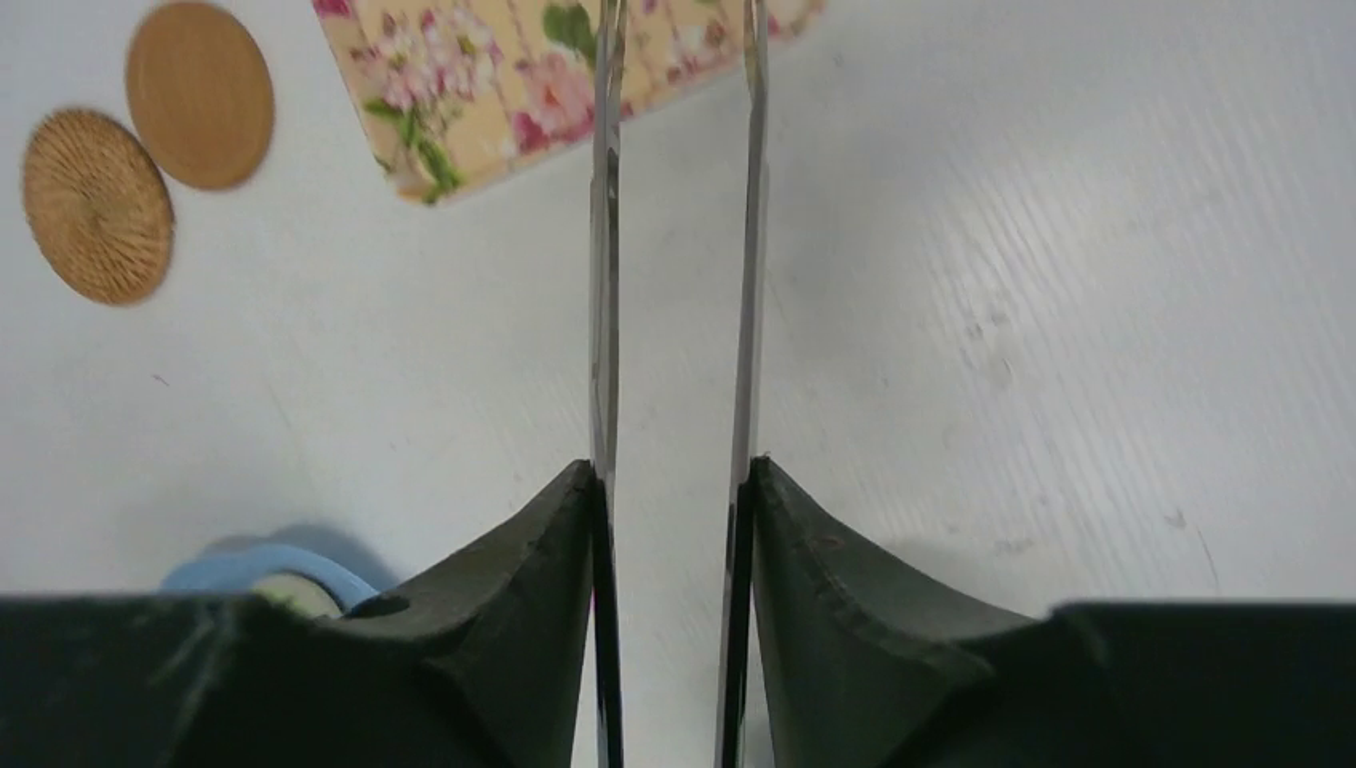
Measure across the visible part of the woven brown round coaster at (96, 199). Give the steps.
True size ≈ 10.8 cm
Opposite edges: (65, 111), (129, 303)
Size in pixels = √((129 − 65)² + (303 − 111)²) = 202 px
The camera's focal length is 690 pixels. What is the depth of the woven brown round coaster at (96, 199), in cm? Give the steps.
Depth = focal length × true size ÷ size in pixels = 690 × 10.8 ÷ 202 = 36.9 cm
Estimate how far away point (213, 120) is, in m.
0.35
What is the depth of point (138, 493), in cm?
44.3
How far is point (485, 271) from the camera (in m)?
0.33
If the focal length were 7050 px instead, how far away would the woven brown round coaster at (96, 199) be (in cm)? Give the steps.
Depth = focal length × true size ÷ size in pixels = 7050 × 10.8 ÷ 202 = 376.9 cm
